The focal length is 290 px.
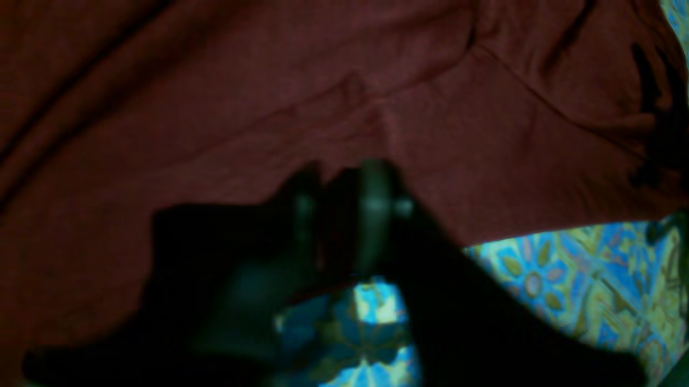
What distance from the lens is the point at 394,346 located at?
5.86 inches

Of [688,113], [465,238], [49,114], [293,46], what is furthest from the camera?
[688,113]

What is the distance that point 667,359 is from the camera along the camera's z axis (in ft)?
0.763

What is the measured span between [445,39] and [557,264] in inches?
6.52

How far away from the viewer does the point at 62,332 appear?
108 millimetres

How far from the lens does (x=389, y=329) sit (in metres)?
0.148

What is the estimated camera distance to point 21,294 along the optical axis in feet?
0.338

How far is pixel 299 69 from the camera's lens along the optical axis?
0.143 m

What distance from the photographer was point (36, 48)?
0.106 metres

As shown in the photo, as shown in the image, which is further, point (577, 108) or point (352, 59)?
point (577, 108)

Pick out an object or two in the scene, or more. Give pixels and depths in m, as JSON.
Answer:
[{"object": "table", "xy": [564, 268], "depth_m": 0.201}, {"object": "t-shirt", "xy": [268, 81], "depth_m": 0.138}]

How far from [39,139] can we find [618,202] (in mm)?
334

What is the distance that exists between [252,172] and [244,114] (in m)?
0.027

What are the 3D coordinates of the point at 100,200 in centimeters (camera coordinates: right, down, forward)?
(-9.9, 0.2, 11.5)

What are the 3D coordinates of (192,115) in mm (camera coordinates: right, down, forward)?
(-68, -35, 126)

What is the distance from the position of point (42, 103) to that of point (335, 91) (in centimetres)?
11.8

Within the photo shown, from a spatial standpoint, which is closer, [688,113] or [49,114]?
[49,114]

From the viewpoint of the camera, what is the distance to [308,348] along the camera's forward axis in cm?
14.0
